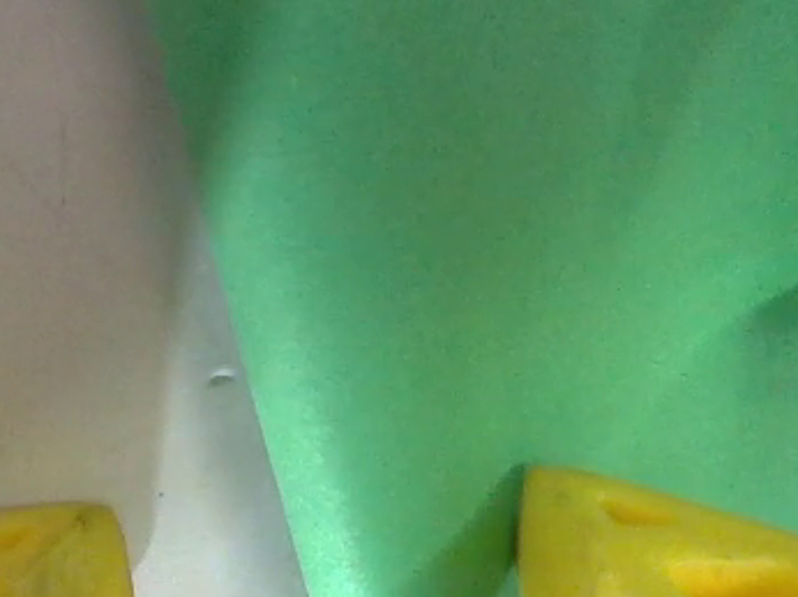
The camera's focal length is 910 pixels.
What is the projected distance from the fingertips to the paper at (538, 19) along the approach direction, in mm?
17 millimetres
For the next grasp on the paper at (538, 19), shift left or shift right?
Right
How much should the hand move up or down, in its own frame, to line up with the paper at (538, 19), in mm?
Up: 48 millimetres
